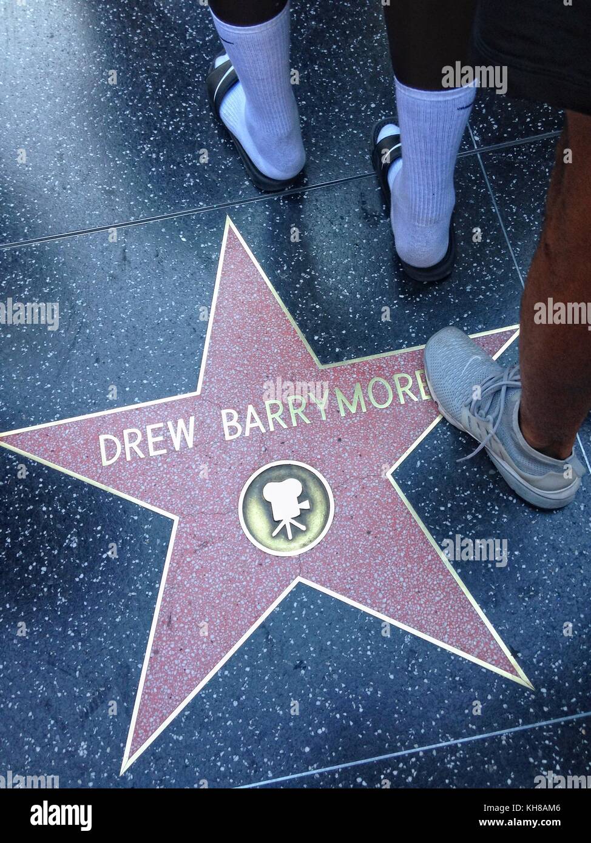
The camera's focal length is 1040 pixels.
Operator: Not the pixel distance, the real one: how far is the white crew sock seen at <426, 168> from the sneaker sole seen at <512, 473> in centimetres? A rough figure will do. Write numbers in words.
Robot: Forty-three centimetres
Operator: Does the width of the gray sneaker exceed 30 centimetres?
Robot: No
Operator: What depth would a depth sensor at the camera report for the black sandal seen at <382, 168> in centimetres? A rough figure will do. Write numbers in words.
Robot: One hundred sixty centimetres
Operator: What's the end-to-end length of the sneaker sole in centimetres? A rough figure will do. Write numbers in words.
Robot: Twenty-seven centimetres
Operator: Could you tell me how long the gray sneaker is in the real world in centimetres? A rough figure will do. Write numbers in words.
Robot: Twenty-nine centimetres
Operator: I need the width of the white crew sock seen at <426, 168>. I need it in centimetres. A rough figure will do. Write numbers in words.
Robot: Eight centimetres
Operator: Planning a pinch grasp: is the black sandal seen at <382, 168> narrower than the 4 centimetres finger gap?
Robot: No
